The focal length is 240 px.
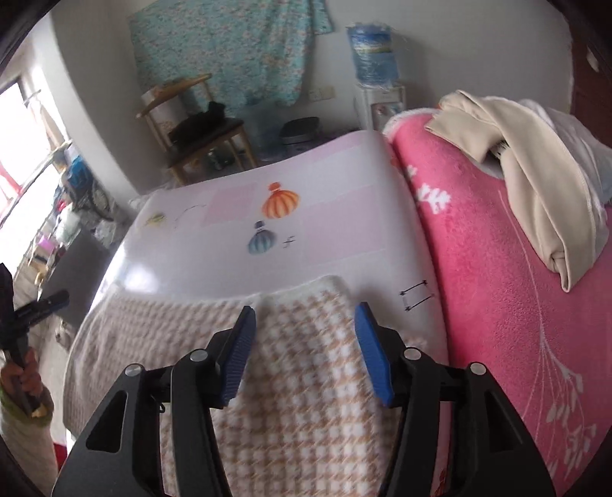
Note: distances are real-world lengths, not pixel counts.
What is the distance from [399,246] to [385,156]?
16.6 cm

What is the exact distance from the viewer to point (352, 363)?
145 millimetres

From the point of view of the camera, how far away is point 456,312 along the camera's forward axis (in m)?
0.176

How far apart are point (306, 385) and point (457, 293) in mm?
154

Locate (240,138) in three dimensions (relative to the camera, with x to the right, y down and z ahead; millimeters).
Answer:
(-299, -539, 991)

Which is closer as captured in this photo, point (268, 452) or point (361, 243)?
point (268, 452)

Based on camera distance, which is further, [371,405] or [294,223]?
[294,223]

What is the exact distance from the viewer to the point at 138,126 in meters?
1.128

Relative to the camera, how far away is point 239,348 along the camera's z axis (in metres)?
0.091

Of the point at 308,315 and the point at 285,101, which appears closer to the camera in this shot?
the point at 308,315

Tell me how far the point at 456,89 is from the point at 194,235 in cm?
181.6

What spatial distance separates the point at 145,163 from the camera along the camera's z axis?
1.245 m

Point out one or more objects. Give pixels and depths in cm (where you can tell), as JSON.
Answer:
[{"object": "pink blanket", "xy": [497, 306], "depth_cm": 14.6}, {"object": "beige cloth", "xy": [536, 184]}, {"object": "pale pink table", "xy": [214, 245], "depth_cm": 33.9}]

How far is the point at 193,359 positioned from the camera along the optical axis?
0.071 meters

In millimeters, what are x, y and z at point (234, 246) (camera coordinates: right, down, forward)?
(-99, -9, 325)

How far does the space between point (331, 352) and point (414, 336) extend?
7.0 cm

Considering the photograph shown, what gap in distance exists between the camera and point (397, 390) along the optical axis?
2.47 inches

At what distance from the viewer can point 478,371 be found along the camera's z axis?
5.9 cm
